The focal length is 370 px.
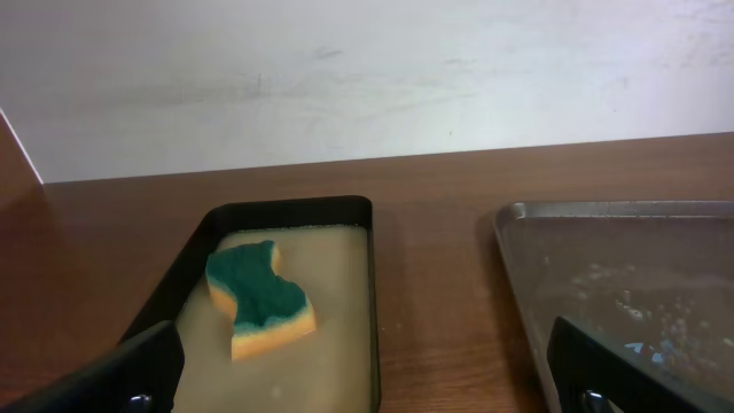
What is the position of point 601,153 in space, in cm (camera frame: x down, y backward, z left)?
(-8.6, -58.0, -36.6)

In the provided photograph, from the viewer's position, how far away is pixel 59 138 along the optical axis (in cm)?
60.4

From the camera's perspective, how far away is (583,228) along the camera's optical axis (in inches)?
16.08

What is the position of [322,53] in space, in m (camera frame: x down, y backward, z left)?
(-0.225, -0.543, 0.066)

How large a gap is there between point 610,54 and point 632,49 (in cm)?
3.1

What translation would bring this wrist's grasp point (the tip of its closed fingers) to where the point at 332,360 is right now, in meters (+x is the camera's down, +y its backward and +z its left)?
(0.083, -0.187, 0.027)

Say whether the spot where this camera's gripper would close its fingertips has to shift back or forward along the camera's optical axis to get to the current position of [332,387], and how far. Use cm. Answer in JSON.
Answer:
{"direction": "forward", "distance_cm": 16.9}

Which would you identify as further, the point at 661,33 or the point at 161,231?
the point at 661,33

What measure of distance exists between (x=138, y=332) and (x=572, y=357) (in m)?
0.308

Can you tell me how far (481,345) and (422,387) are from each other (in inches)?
2.33

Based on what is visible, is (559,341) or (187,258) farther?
(187,258)

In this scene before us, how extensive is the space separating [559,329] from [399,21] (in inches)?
20.58

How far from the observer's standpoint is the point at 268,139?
610 mm

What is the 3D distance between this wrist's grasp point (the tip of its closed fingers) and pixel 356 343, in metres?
0.213

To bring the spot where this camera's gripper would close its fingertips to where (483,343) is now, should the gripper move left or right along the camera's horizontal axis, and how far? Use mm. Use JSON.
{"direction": "right", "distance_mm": 92}

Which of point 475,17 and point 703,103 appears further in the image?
point 703,103

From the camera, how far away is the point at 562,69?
560 mm

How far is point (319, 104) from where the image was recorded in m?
0.582

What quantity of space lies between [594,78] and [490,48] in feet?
0.572

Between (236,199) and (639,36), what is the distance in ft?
2.070

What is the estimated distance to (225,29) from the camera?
0.524m

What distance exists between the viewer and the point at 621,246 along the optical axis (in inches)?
14.91

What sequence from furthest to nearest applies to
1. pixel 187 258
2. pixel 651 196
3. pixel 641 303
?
pixel 651 196 > pixel 187 258 > pixel 641 303

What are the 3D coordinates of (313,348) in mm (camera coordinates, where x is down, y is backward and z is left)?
(111, -294, 43)

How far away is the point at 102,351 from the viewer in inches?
12.31

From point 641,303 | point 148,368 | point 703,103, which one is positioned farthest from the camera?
point 703,103

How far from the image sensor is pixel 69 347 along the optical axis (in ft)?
1.047
